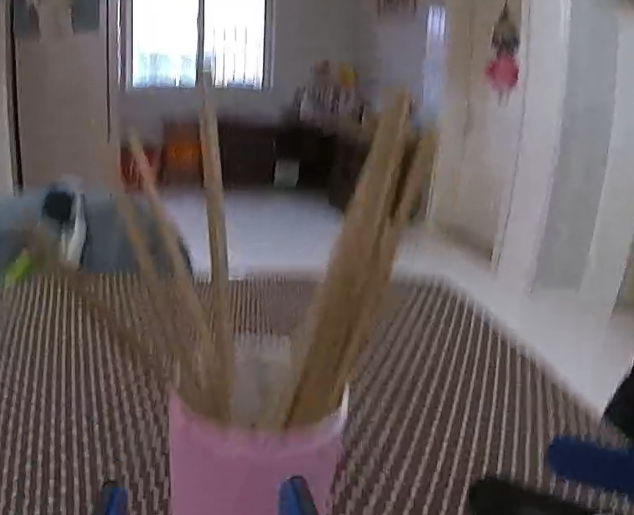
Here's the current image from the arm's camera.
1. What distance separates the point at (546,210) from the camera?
Around 2808 millimetres
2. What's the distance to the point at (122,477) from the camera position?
Around 283 millimetres
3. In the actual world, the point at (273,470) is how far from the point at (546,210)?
Around 2986 millimetres
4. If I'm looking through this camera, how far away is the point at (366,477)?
Around 322 millimetres
